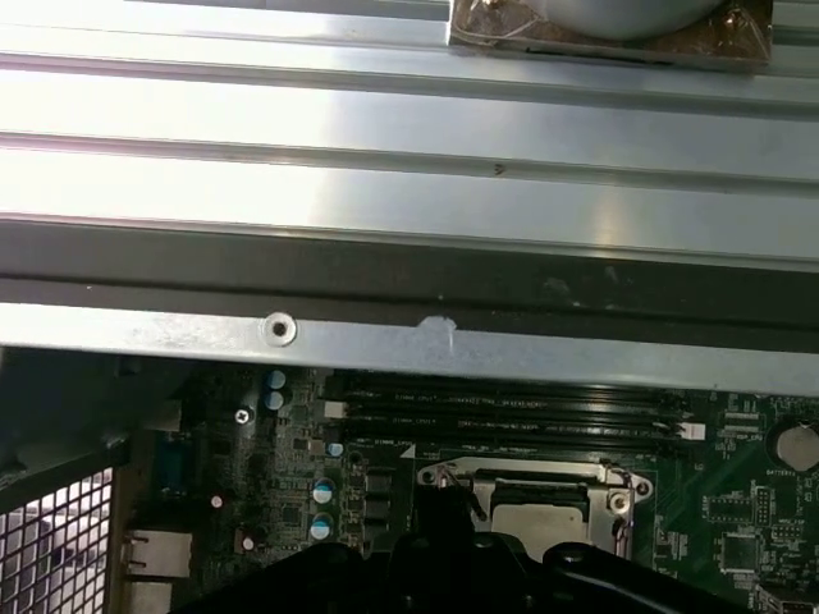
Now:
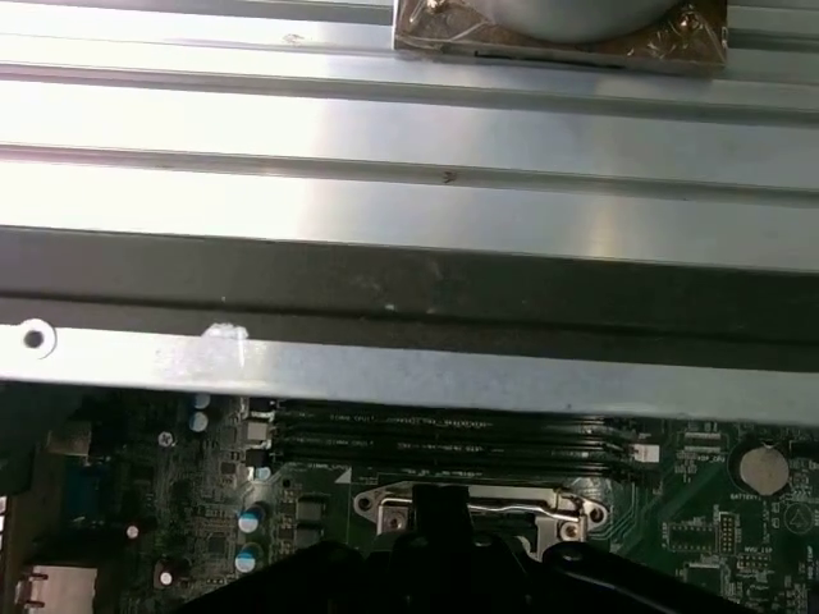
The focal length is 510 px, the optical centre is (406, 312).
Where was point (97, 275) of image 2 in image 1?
[331, 276]
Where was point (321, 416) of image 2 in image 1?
[388, 396]
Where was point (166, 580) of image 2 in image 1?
[248, 545]
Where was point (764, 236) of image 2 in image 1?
[801, 227]
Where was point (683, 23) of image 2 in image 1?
[730, 20]
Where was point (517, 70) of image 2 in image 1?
[567, 66]
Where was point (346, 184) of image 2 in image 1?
[402, 176]
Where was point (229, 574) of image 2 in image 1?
[303, 541]
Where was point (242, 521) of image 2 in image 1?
[316, 492]
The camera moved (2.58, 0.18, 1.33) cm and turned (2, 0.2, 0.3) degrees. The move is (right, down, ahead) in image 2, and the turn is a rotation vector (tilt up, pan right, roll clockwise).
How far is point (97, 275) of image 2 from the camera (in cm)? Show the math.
Match in image 1: (331, 276)
Lens distortion: small
With the camera's turn undone = (331, 276) rotated by (-2, -0.2, -0.3) degrees = (329, 294)
Disparity in x = 329 - 97 = 232 px
Pixels from centre = 329 - 406 = -77 px
Depth = (focal length · move right - pixels from centre · move ahead) / disparity = (510 · 2.58 - (-77) · 1.33) / 232 = (1315.8 - (-102.41)) / 232 = 1418.21 / 232 = 6.1 cm
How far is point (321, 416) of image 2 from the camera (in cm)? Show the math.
Match in image 1: (388, 396)
Lens distortion: small
With the camera's turn undone = (388, 396) rotated by (-2, -0.2, -0.3) degrees = (387, 415)
Disparity in x = 387 - 321 = 66 px
Pixels from centre = 387 - 406 = -19 px
Depth = (focal length · move right - pixels from centre · move ahead) / disparity = (510 · 2.58 - (-19) · 1.33) / 66 = (1315.8 - (-25.27)) / 66 = 1341.07 / 66 = 20.3 cm
